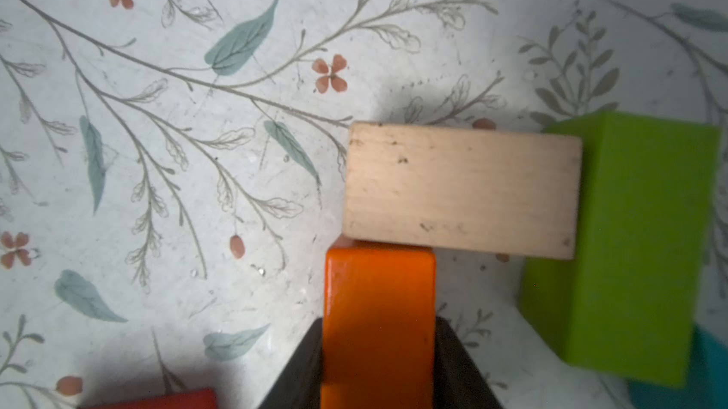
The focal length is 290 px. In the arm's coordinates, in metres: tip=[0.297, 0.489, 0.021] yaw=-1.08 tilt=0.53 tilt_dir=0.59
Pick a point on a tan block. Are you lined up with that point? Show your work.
Tan block: pixel (460, 188)
Spot straight below the gripper: (384, 336)
Offset right in the picture ≈ 0.020 m
Offset up in the picture ≈ 0.045 m
Picture right, in the arm's axes = (cos(yaw), sin(yaw)) = (cos(-1.08), sin(-1.08)) = (0.471, -0.882)
Picture up, in the arm's axes = (-sin(yaw), cos(yaw)) = (0.882, 0.471)
Move = offset right × picture right + offset up × picture up = 0.020 × (0.471, -0.882) + 0.045 × (0.882, 0.471) = (0.049, 0.004) m
Goal = tip + move = (0.297, 0.489) + (0.049, 0.004) = (0.346, 0.493) m
Distance to move = √(0.049² + 0.004²) = 0.049 m
Lined up (within 0.02 m)? 0.049 ≥ 0.02, so no
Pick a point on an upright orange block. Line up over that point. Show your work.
Upright orange block: pixel (379, 321)
Spot straight below the gripper: (384, 336)
Offset right in the picture ≈ 0.000 m
Offset up in the picture ≈ 0.013 m
Picture right, in the arm's axes = (cos(yaw), sin(yaw)) = (cos(-1.08), sin(-1.08)) = (0.471, -0.882)
Picture up, in the arm's axes = (-sin(yaw), cos(yaw)) = (0.882, 0.471)
Move = offset right × picture right + offset up × picture up = 0.000 × (0.471, -0.882) + 0.013 × (0.882, 0.471) = (0.011, 0.006) m
Goal = tip + move = (0.297, 0.489) + (0.011, 0.006) = (0.308, 0.495) m
Distance to move = √(0.011² + 0.006²) = 0.013 m
Lined up before the move (within 0.02 m)? 0.013 < 0.02, so yes
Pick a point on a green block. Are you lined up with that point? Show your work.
Green block: pixel (622, 243)
Spot straight below the gripper: (384, 336)
Offset right in the picture ≈ 0.059 m
Offset up in the picture ≈ 0.033 m
Picture right, in the arm's axes = (cos(yaw), sin(yaw)) = (cos(-1.08), sin(-1.08)) = (0.471, -0.882)
Picture up, in the arm's axes = (-sin(yaw), cos(yaw)) = (0.882, 0.471)
Move = offset right × picture right + offset up × picture up = 0.059 × (0.471, -0.882) + 0.033 × (0.882, 0.471) = (0.057, -0.036) m
Goal = tip + move = (0.297, 0.489) + (0.057, -0.036) = (0.354, 0.453) m
Distance to move = √(0.057² + (-0.036)²) = 0.067 m
Lined up (within 0.02 m)? 0.067 ≥ 0.02, so no
